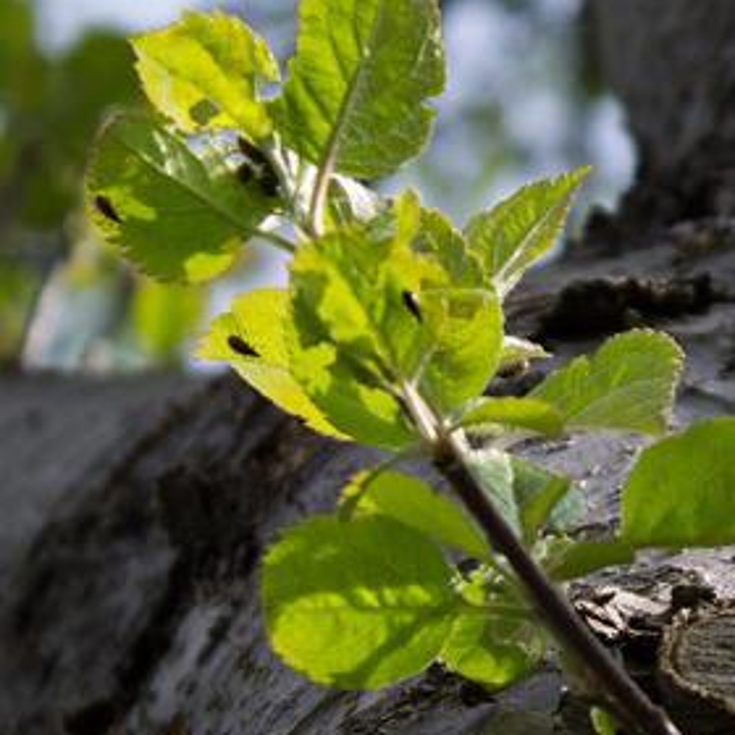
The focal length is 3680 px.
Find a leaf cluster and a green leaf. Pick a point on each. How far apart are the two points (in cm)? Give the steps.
Leaf cluster: at (405, 337), depth ≈ 43.9 cm
Green leaf: at (363, 69), depth ≈ 46.3 cm
Difference in the image plane ≈ 3.3 cm
Depth difference = 46.3 - 43.9 = 2.4 cm
Total distance = √(difference in the image plane² + depth difference²) = √(3.3² + 2.4²) = 4.1 cm
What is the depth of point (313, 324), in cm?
43.6
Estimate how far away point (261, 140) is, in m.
0.470
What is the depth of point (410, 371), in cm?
44.2
